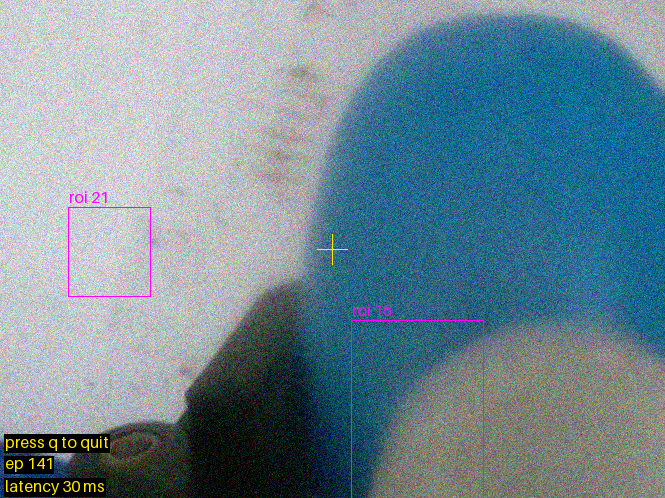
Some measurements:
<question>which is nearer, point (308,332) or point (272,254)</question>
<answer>point (308,332)</answer>
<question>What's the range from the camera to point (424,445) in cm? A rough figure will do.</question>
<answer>6</answer>
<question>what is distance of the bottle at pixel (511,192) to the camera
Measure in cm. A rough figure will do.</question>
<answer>7</answer>
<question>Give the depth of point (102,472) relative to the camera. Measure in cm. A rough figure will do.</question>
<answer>7</answer>
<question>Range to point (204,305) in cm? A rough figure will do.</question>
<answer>39</answer>
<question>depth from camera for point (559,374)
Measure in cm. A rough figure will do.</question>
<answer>6</answer>
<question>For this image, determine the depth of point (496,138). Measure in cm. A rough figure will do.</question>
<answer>8</answer>
